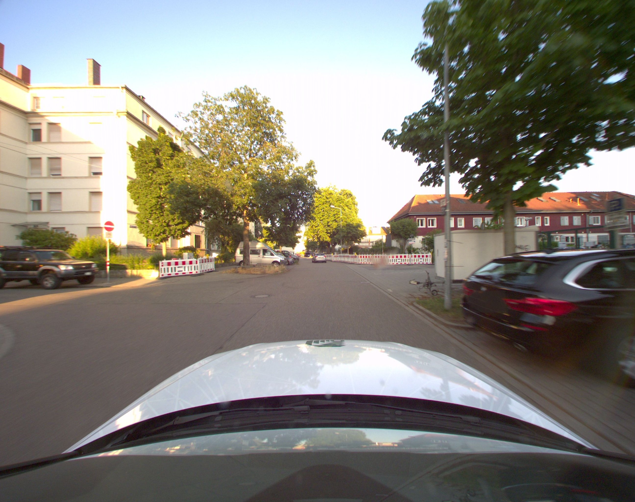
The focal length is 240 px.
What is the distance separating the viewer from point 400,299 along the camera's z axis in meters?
7.54

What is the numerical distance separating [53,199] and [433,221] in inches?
1626

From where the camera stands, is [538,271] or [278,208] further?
[278,208]

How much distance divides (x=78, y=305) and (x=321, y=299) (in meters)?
7.55

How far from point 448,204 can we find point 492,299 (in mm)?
2997

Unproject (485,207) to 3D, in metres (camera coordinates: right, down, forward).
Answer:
(4.15, -1.07, 6.03)

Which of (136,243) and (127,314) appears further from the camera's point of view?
(136,243)

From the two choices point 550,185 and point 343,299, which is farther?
point 343,299

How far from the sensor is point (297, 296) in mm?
7907

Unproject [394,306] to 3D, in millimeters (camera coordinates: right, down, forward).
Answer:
(2036, 1565, 6676)

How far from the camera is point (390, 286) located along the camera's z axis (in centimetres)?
1009

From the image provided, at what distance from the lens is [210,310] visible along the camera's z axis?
20.7ft

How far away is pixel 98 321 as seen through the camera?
18.1 ft

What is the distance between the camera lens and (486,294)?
11.4ft

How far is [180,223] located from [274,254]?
319 inches

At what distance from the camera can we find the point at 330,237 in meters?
53.6

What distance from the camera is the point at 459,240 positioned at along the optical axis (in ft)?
24.3

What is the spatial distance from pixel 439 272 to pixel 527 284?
541 cm

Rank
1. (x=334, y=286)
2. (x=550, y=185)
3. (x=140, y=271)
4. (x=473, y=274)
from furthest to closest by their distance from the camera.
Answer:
(x=140, y=271) → (x=334, y=286) → (x=550, y=185) → (x=473, y=274)

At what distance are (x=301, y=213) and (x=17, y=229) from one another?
23.8m

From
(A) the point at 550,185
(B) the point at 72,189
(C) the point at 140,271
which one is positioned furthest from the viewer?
(B) the point at 72,189

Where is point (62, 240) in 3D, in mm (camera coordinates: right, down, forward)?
(-19376, -659, 17724)

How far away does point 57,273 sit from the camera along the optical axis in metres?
11.2
